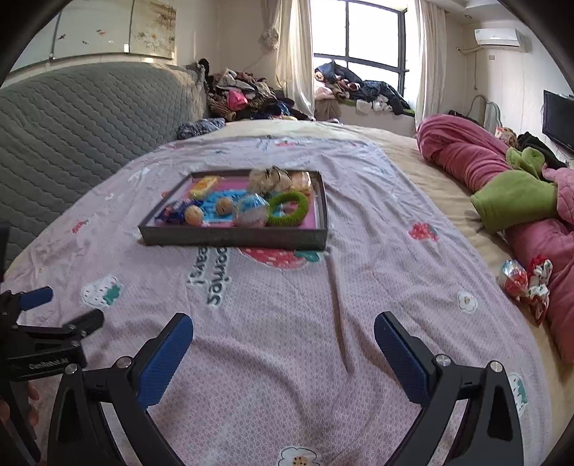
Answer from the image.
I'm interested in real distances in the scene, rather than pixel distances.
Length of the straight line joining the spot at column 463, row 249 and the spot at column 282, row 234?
approximately 31.7cm
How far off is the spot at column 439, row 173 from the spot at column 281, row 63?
approximately 227.0cm
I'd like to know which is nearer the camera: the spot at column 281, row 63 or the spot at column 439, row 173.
the spot at column 439, row 173
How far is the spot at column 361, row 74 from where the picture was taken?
approximately 235.6cm
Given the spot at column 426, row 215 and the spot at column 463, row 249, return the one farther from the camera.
the spot at column 426, row 215
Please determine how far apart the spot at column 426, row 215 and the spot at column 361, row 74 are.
approximately 334.6cm
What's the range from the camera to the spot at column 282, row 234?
approximately 29.3cm
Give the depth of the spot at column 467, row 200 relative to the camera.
approximately 47.8cm
